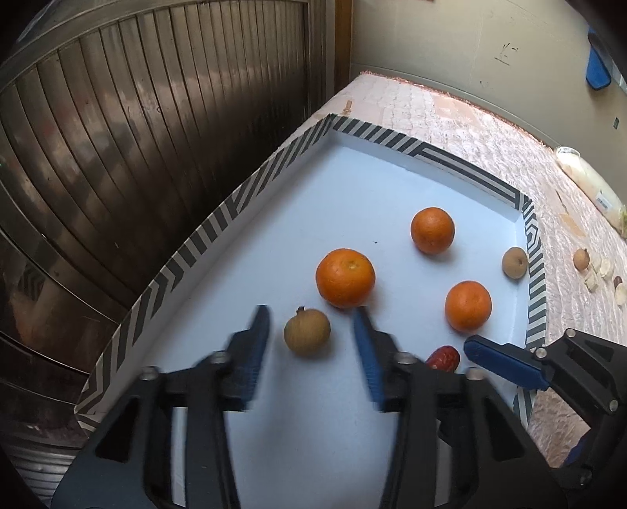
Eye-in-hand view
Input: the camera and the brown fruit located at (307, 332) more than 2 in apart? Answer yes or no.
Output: Yes.
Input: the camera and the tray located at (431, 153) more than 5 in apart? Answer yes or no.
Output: Yes.
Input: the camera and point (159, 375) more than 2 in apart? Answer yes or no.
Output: Yes.
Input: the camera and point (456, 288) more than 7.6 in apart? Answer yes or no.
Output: No.
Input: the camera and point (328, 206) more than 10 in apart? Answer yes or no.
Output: No.
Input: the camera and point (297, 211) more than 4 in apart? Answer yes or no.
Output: Yes.
